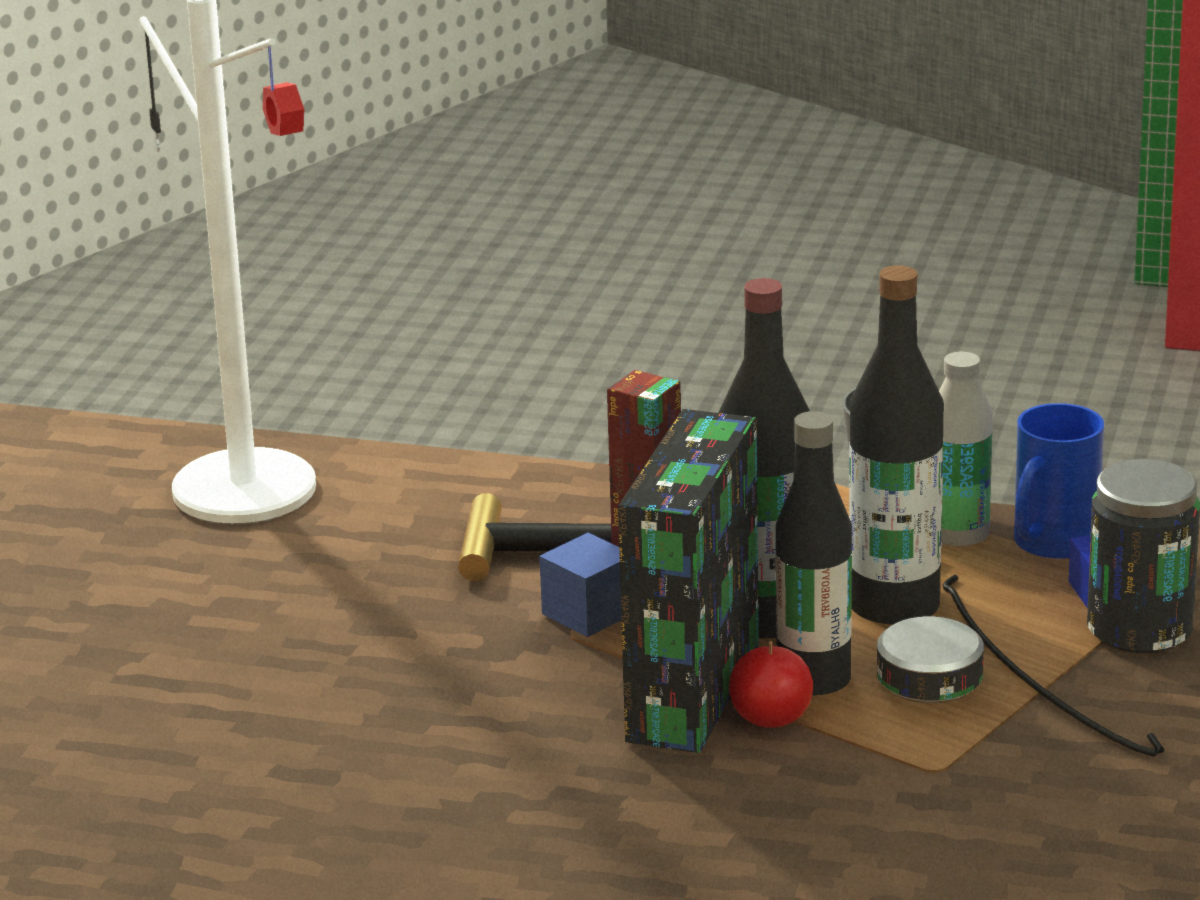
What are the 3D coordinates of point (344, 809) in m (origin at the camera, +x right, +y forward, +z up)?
(-0.195, 2.565, -0.274)

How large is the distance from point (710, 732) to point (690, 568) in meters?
0.165

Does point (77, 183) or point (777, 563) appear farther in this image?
point (77, 183)

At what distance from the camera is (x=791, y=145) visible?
20.151ft

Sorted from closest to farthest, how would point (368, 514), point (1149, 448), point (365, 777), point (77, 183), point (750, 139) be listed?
point (365, 777)
point (368, 514)
point (1149, 448)
point (77, 183)
point (750, 139)

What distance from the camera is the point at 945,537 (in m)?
2.900

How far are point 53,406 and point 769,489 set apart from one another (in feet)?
9.021

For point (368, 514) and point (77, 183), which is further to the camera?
point (77, 183)

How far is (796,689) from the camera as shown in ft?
8.582

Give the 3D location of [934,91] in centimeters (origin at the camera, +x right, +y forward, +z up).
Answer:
(60.7, 611.0, 65.1)

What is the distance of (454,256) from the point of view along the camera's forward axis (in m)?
5.740

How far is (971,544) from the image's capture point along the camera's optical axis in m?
2.900

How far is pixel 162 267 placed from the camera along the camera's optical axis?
5735 millimetres

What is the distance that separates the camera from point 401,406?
5232mm

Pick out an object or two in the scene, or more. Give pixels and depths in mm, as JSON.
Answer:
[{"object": "block", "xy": [582, 584], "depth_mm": 2760}, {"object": "can", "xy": [930, 659], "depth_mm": 2664}]

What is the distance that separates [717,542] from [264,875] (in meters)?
0.429

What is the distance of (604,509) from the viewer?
298.3 centimetres

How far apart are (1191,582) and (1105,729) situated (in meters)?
0.170
